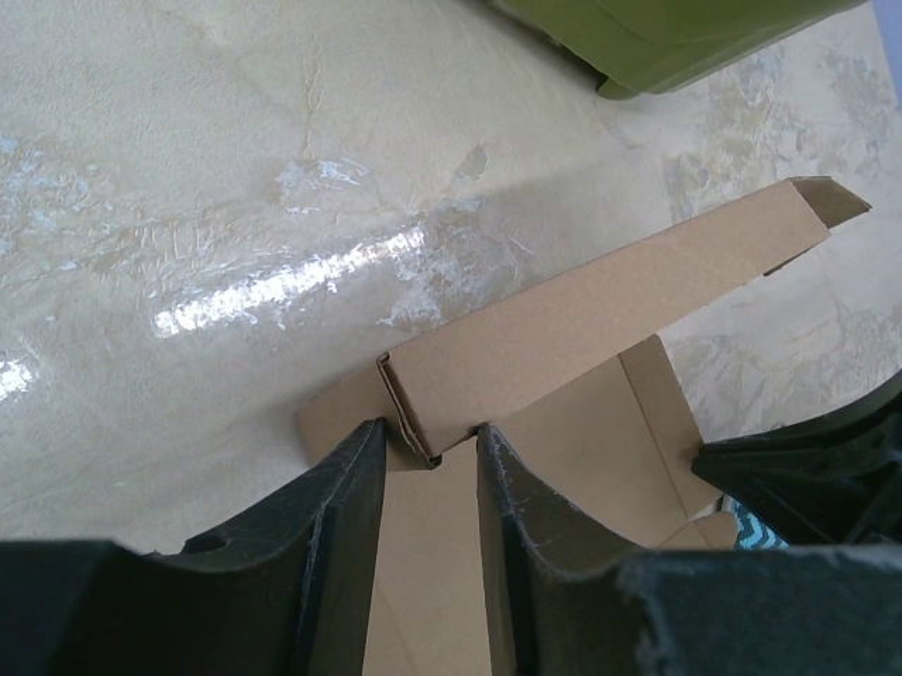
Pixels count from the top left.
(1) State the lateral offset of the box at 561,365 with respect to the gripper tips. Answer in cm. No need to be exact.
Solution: right: 4
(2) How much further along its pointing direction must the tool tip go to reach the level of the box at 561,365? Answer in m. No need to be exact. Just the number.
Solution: 0.02
